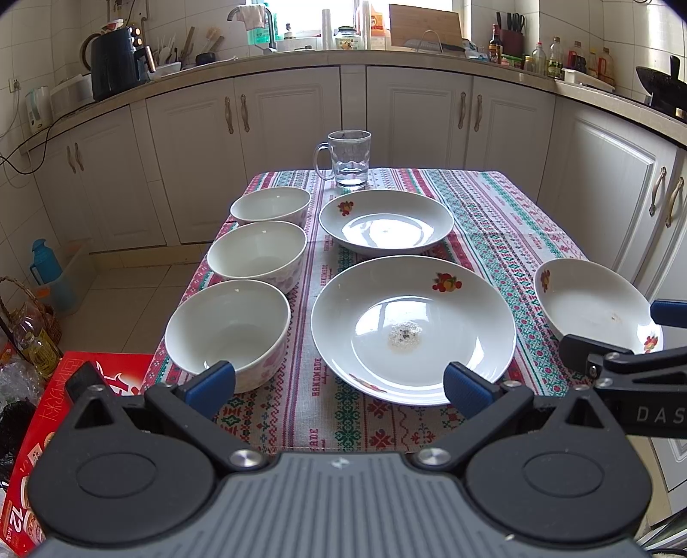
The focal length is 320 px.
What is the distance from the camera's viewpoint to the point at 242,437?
22.4 cm

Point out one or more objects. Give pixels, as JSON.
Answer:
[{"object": "glass mug", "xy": [350, 158]}, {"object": "red carton", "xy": [64, 407]}, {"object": "blue flask", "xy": [43, 262]}]

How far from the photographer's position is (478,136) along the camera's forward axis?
1025 mm

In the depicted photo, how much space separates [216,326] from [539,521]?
0.292 m

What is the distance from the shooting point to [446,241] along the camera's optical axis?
0.428 metres

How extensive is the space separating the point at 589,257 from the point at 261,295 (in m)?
1.093

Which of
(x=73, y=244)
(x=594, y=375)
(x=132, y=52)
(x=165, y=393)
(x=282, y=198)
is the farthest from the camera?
(x=73, y=244)

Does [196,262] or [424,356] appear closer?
[424,356]

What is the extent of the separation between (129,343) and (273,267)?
102.4cm

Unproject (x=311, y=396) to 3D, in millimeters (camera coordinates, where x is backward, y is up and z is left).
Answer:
(-254, -88, 24)

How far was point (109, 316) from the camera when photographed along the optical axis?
1.150m

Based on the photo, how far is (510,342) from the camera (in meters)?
0.245

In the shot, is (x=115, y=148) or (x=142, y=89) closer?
(x=142, y=89)

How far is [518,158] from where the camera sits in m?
1.061

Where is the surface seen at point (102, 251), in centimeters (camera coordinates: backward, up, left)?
(-134.4, 20.0, 125.2)

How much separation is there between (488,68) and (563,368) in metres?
1.057

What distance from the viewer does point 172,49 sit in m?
1.074

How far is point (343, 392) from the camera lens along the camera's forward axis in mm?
256
